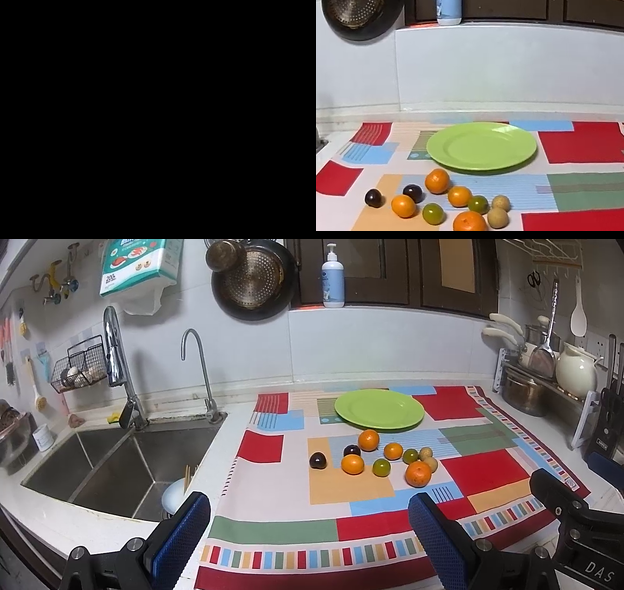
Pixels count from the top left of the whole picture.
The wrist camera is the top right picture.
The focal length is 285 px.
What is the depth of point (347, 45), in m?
0.589
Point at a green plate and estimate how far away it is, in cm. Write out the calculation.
Location: (481, 145)
Edges: (426, 148), (537, 148)
Span in pixels = 537 − 426 = 111 px
Actual span ≈ 21.8 cm
Depth = focal length × actual span / span in pixels = 285 × 21.8 / 111 = 56.0 cm
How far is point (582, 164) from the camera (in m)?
0.536
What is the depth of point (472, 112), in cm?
67.8
